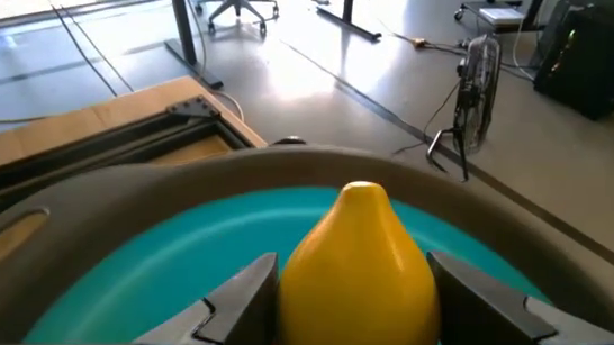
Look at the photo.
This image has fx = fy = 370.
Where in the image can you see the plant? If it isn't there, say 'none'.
none
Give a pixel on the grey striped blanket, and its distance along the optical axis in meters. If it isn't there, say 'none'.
none
